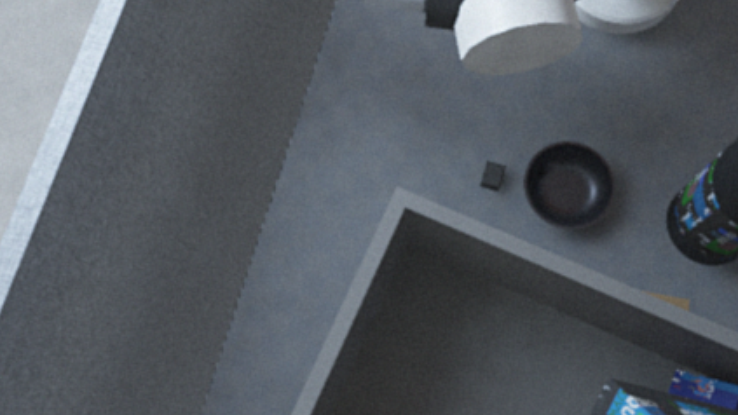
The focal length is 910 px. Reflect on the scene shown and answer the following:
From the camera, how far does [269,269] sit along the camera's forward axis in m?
0.952

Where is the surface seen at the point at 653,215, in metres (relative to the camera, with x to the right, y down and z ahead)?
(0.297, 0.008, 0.943)

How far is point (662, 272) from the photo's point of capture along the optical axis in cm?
92.9

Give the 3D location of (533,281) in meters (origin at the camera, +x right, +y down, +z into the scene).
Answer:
(0.152, 0.068, 0.843)

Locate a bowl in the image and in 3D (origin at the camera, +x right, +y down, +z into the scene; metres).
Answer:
(569,185), at (0.211, -0.023, 0.951)

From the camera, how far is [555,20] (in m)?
0.739

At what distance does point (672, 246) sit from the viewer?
3.066ft

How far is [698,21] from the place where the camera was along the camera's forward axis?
99.1 cm

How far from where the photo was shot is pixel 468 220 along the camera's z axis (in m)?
0.779

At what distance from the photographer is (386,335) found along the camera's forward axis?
927mm

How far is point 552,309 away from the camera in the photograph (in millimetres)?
924
